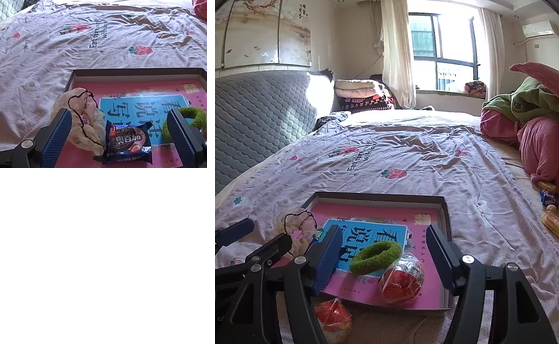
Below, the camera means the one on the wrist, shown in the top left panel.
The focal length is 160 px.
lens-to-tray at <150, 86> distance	33.8 cm
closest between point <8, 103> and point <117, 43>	Point <8, 103>
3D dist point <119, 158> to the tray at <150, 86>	18.8 cm
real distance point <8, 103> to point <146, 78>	29.5 cm
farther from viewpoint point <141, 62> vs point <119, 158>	Point <141, 62>
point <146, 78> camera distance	35.1 cm
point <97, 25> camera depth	61.4 cm
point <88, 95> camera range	26.7 cm
